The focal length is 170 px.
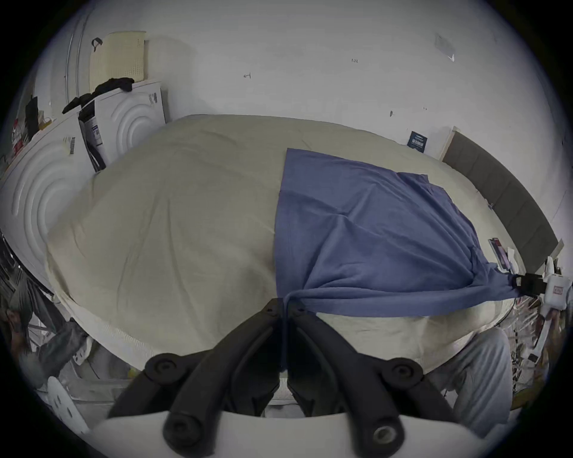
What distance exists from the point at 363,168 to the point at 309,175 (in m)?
0.168

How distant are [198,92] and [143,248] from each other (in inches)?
47.42

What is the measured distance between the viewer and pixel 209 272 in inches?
8.25

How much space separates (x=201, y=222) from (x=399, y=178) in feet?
1.685

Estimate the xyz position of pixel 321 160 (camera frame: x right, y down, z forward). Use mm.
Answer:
(94, -189, 431)

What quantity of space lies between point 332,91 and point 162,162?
1021 millimetres

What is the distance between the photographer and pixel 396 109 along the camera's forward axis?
811mm

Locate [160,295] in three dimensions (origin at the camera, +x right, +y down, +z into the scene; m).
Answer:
(-0.173, 0.090, 0.178)

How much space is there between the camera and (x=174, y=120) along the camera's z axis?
929 mm

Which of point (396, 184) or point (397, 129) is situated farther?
point (397, 129)

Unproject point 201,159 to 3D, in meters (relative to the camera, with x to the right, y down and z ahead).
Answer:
(-0.239, -0.198, 0.408)

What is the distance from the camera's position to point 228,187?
1.078 feet

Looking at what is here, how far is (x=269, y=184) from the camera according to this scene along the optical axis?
1.140 feet

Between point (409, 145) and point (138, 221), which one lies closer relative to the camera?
point (138, 221)

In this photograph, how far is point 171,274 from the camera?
19.9 centimetres

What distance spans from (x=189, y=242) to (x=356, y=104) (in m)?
1.195

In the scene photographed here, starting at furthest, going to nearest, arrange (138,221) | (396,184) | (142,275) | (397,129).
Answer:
(397,129) > (396,184) > (138,221) > (142,275)

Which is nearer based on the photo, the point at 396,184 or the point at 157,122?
the point at 396,184

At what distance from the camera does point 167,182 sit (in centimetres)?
33.2

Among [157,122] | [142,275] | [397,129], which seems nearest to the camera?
[142,275]

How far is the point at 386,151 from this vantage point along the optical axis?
2.183 ft

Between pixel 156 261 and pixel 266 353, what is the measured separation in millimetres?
234

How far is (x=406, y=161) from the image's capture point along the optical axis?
0.622 metres
